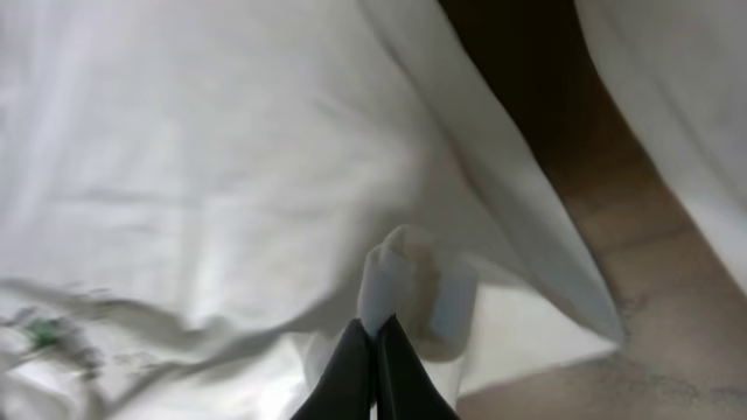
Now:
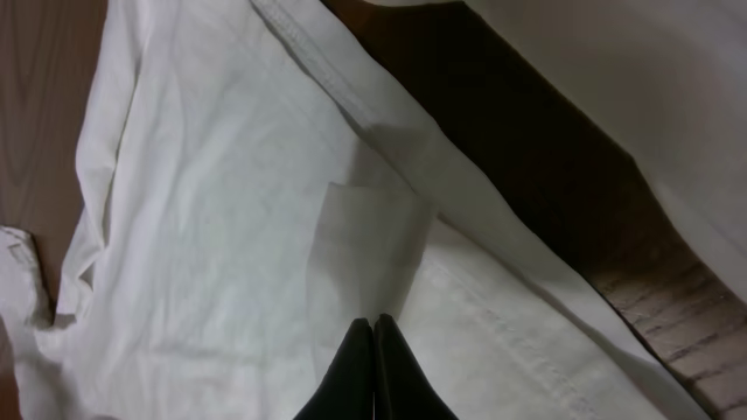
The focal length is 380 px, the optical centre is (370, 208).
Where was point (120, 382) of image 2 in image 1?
[29, 238]
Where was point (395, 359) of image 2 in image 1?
on the gripper
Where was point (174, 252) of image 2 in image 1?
[102, 86]
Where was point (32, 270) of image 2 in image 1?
out of view
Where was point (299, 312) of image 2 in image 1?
[239, 146]
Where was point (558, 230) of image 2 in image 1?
[495, 57]
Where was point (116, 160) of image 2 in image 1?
out of view
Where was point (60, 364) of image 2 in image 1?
out of view
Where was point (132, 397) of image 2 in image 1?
[44, 253]
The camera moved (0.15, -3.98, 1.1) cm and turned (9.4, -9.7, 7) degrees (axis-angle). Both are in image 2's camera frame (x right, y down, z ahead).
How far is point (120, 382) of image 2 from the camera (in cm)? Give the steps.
Same point in image 1: (29, 238)
Lens distortion: small
Corrected for the turn = (29, 238) rotated by (-9.4, 9.7, -7) degrees = (131, 329)
Shift in y = 329 - 382 = -53 px
Pixels from centre = 329 - 208 = 121 px
Depth = (focal length * move down - pixels from centre * move ahead) / shift = (380 * (-3.98) - 121 * 1.1) / (-53) = (-1512.4 - 133.1) / (-53) = -1645.5 / (-53) = 31.0 cm
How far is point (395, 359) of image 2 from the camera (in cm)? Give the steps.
Same point in image 1: it moves with the camera, so can't triangulate
Depth by eye ~ 7.0 cm
